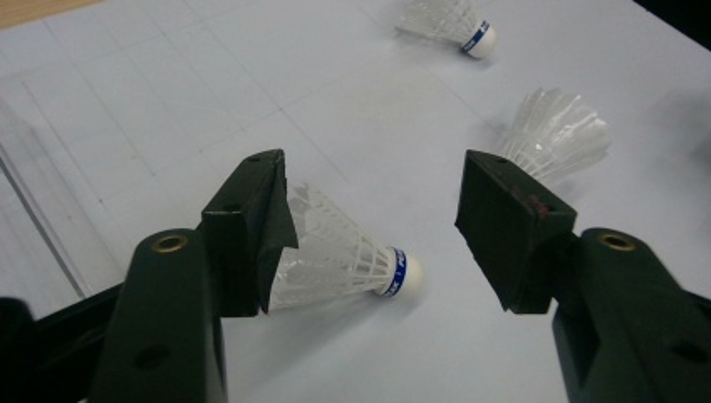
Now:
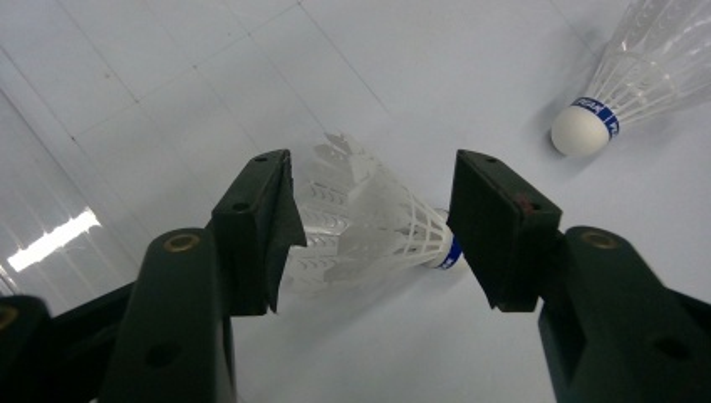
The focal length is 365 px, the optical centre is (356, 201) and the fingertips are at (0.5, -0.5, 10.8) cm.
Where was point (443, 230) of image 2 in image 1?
[388, 258]
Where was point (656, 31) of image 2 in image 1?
[533, 118]
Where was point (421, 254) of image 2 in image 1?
[370, 277]
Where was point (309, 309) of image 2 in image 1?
[278, 337]
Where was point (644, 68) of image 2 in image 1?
[531, 142]
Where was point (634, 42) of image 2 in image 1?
[522, 126]
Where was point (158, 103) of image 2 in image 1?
[170, 176]
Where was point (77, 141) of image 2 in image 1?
[104, 203]
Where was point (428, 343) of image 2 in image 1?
[387, 368]
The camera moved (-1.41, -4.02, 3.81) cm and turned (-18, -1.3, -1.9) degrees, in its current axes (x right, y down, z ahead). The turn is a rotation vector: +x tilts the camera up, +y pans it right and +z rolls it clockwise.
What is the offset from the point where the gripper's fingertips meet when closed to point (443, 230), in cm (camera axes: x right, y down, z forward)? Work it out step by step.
In image 1: (388, 258)
Lens distortion: small
Corrected for the turn = (388, 258) rotated by (18, 1.3, 1.9) degrees = (396, 144)
Disparity in y = 144 - 230 = -86 px
Pixels from centre = 144 - 201 = -57 px
Depth = (focal length * move down - pixels from centre * move ahead) / disparity = (365 * (-4.02) - (-57) * 3.81) / (-86) = (-1467.3 - (-217.17)) / (-86) = -1250.13 / (-86) = 14.5 cm
Right of the camera = (x - centre x) * depth / focal length = (443 - 356) * 14.5 / 365 = 3.5 cm
Down from the camera = (y - centre y) * depth / focal length = (230 - 201) * 14.5 / 365 = 1.2 cm
Offset = (right, down, depth) - fingertips = (3.5, 1.2, 14.5) - (0.5, -0.5, 10.8) = (3.0, 1.7, 3.7) cm
If I closed now, would that point be between the fingertips? no
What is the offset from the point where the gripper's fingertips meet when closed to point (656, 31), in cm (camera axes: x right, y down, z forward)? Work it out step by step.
In image 1: (533, 118)
Lens distortion: small
Corrected for the turn = (533, 118) rotated by (18, 1.3, 1.9) degrees = (573, -11)
Disparity in x = 573 - 656 = -83 px
Pixels from centre = 573 - 356 = 217 px
Depth = (focal length * move right - pixels from centre * move ahead) / disparity = (365 * (-1.41) - 217 * 3.81) / (-83) = (-514.65 - 826.77) / (-83) = -1341.42 / (-83) = 16.2 cm
Right of the camera ~ 13.5 cm
Down from the camera ~ -7.6 cm
Offset = (right, down, depth) - fingertips = (13.5, -7.6, 16.2) - (0.5, -0.5, 10.8) = (13.0, -7.1, 5.4) cm
If I closed now, would that point be between the fingertips? no
